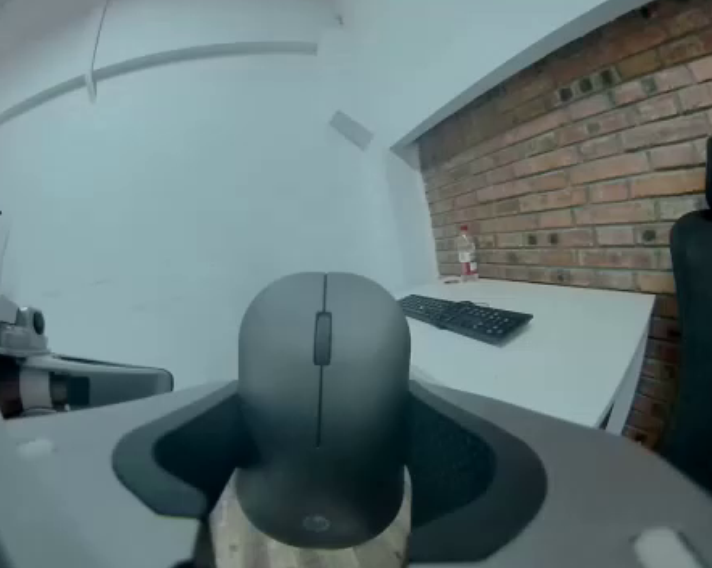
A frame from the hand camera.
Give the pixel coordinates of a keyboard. [467, 321]
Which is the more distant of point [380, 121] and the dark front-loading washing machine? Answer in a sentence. I can't see the dark front-loading washing machine here.
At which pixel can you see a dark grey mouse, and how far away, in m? [324, 401], 0.08 m
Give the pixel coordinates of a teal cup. No teal cup in view, so I can't say.
